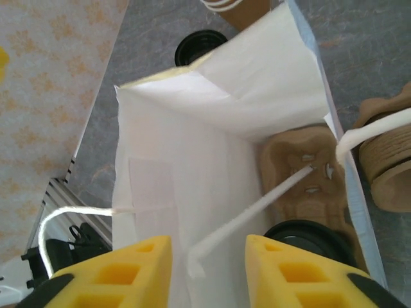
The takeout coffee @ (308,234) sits 8 inches from the camera.
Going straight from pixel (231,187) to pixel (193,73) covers 6 inches.
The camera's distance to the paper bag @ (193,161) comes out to 9 inches.
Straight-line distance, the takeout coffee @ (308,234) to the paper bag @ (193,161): 5 inches.
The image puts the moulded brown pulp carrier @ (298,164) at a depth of 13 inches.
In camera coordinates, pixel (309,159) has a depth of 13 inches.
